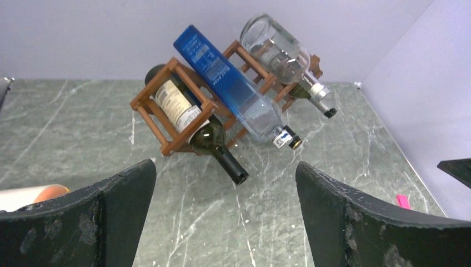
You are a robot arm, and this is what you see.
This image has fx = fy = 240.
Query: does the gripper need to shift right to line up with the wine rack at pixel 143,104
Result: no
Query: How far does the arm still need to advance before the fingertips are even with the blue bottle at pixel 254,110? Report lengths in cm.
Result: 21.8 centimeters more.
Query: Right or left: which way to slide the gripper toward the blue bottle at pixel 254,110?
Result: Right, judging by the image.
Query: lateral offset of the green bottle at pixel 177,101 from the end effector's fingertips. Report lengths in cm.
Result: 10.5 centimeters left, approximately.
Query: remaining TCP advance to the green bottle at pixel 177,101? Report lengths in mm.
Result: Close to 254 millimeters.
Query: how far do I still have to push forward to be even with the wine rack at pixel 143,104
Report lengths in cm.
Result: Approx. 25.0 centimeters.
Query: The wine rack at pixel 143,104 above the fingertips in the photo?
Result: Yes.
